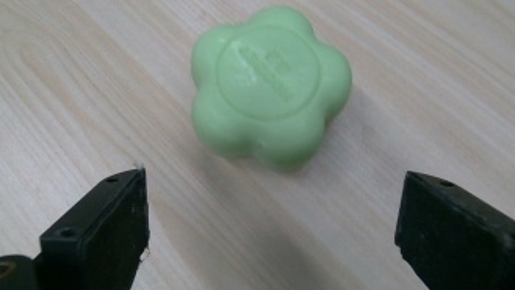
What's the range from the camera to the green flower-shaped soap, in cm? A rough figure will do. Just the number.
13
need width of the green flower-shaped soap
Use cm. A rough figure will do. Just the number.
6
